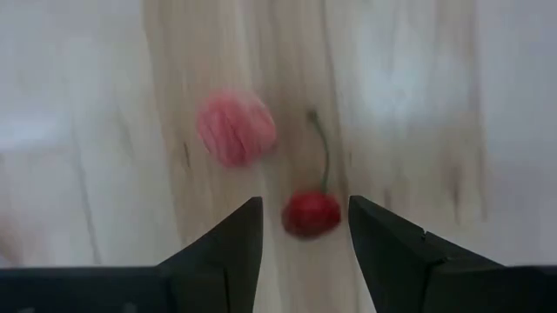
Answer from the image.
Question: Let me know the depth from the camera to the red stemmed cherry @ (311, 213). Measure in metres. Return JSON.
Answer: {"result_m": 0.111}

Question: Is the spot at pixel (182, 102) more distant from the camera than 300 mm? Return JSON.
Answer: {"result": false}

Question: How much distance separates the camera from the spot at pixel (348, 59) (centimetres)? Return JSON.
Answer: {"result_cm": 11.4}

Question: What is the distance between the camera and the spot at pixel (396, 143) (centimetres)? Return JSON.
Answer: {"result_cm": 11.5}

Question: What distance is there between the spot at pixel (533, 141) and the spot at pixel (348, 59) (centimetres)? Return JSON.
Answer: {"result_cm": 7.9}

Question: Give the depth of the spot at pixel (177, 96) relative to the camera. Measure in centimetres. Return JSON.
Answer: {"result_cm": 12.4}

